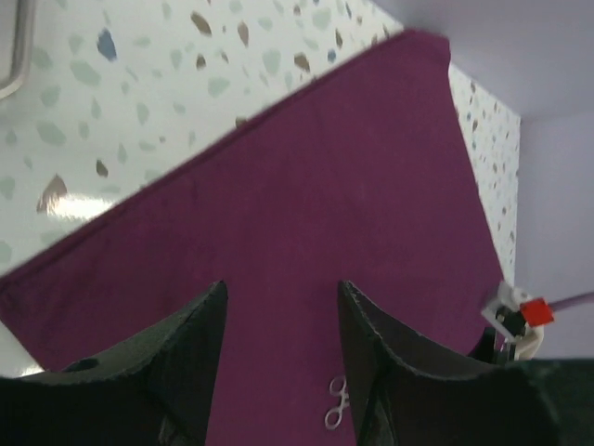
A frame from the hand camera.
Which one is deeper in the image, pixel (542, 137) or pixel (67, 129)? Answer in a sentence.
Out of pixel (67, 129) and pixel (542, 137), the one further from the camera is pixel (542, 137).

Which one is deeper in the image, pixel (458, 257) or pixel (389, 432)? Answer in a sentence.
Out of pixel (389, 432) and pixel (458, 257), the one further from the camera is pixel (458, 257).

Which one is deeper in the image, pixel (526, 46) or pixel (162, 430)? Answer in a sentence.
Out of pixel (162, 430) and pixel (526, 46), the one further from the camera is pixel (526, 46).

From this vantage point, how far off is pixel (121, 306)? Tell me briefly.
The camera depth at pixel (121, 306) is 266 mm.

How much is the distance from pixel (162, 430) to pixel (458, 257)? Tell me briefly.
The estimated distance from pixel (458, 257) to pixel (162, 430) is 594 mm.

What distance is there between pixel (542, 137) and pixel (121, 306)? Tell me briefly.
As the crow flies, pixel (542, 137) to pixel (121, 306) is 866 mm.

